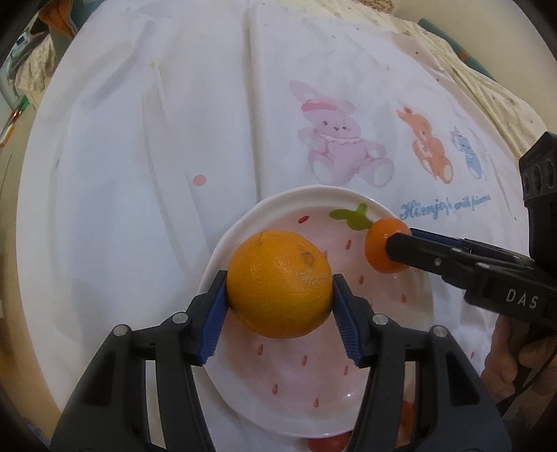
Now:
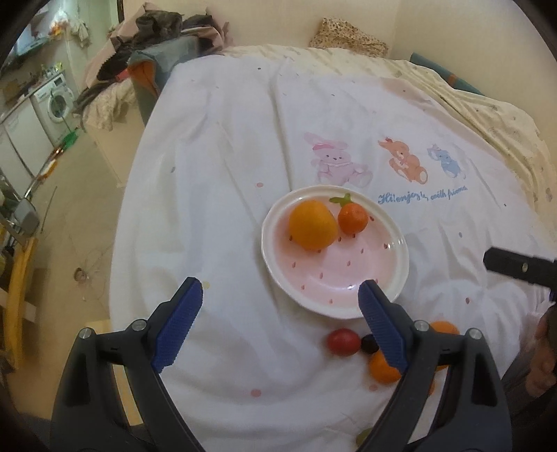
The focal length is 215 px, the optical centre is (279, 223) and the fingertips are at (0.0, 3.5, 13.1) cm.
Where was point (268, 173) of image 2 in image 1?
[220, 156]
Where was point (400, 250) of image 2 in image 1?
[426, 307]
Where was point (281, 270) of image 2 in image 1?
[235, 372]
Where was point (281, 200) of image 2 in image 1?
[242, 222]
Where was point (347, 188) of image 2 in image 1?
[356, 191]
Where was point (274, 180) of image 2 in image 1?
[228, 171]
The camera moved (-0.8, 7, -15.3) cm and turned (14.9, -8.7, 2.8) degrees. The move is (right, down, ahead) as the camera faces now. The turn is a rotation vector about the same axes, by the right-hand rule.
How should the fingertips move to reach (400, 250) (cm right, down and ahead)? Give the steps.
Same point in image 1: (426, 307)
Lens distortion: too large to triangulate
Depth: about 26.2 cm
Right of the camera: about 16.7 cm
Down from the camera: about 3.8 cm
From the fingertips = (right, down, depth) - fingertips = (16.7, 3.8, 26.2) - (0.0, 3.5, 13.1) = (16.7, 0.3, 13.1) cm
Between the fingers? no
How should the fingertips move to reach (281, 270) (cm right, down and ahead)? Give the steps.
Same point in image 1: (235, 372)
Lens distortion: too large to triangulate
Depth: about 24.0 cm
Right of the camera: about 0.2 cm
Down from the camera: about 5.4 cm
From the fingertips = (right, down, depth) - fingertips = (0.2, 5.4, 24.0) - (0.0, 3.5, 13.1) = (0.2, 1.9, 10.9) cm
Between the fingers? no
